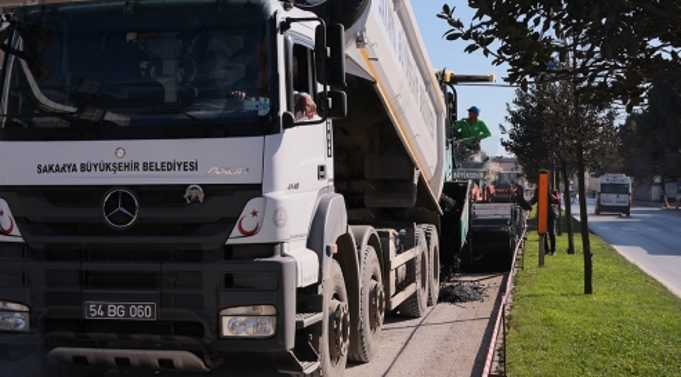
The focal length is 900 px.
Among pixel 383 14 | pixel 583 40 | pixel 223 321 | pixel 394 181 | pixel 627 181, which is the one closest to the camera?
pixel 583 40

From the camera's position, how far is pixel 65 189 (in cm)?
616

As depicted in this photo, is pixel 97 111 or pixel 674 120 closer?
pixel 97 111

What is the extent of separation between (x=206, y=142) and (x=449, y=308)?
7536 millimetres

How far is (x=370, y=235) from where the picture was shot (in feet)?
27.9

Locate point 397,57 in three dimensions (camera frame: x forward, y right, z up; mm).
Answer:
(9471, 592, 1374)

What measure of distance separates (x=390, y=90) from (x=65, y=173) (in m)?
3.94

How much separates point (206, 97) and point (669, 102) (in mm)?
65855

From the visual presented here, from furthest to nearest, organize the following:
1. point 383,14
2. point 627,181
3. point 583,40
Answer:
point 627,181
point 383,14
point 583,40

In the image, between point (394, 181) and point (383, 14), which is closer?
point (383, 14)

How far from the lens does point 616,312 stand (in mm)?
11750

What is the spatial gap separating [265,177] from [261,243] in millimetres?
449

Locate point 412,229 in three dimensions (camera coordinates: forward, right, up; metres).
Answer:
(11.46, 0.90, -0.52)

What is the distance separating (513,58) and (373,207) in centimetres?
579

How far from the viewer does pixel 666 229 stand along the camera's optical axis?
130 ft

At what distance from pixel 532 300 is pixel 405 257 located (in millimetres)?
3211

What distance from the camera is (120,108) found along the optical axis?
6.18 metres

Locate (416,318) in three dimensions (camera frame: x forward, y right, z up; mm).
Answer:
(11840, 986, -1689)

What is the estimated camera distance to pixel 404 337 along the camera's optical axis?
10303mm

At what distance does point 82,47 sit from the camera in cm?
632

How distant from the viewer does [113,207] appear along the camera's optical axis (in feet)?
20.1

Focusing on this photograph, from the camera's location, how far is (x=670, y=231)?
38.4 meters

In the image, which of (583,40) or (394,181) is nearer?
(583,40)
